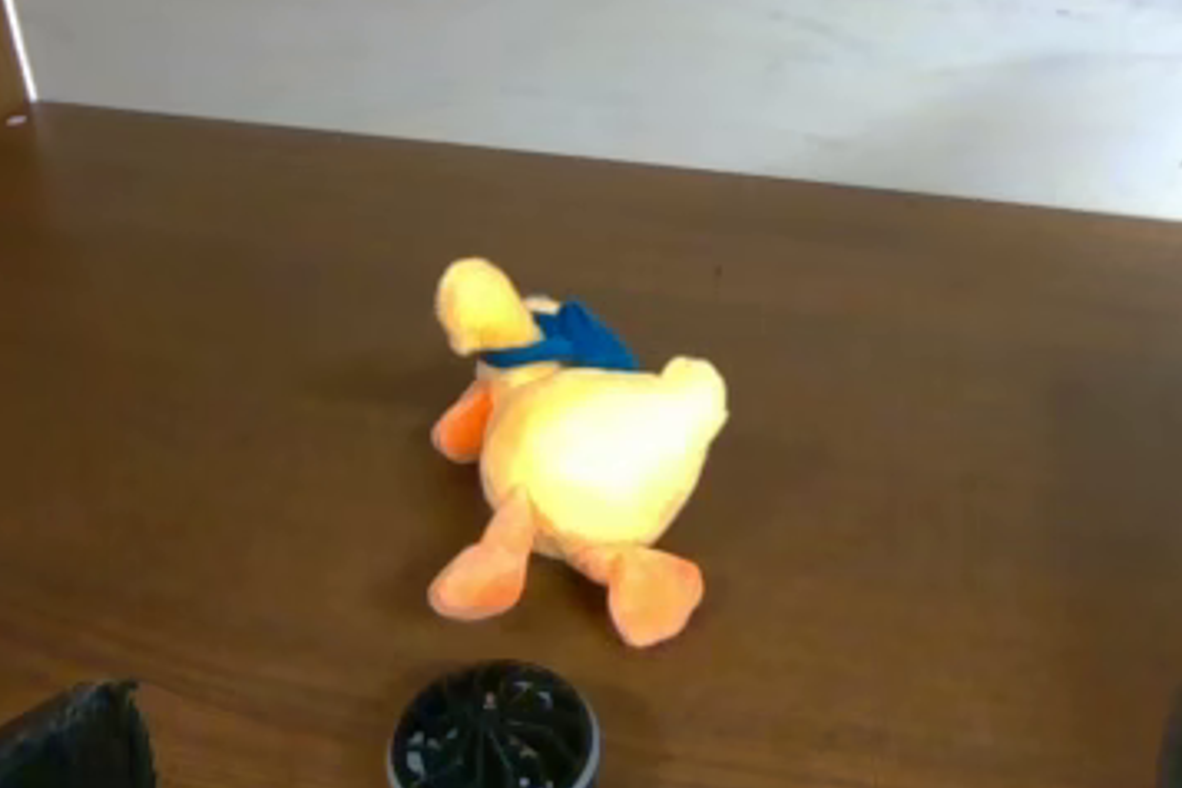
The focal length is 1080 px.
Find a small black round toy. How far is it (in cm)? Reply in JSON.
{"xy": [494, 753], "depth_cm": 25.9}
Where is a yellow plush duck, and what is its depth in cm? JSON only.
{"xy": [581, 432], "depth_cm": 32.3}
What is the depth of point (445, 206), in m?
0.575
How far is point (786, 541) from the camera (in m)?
0.364
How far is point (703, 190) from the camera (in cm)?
60.1
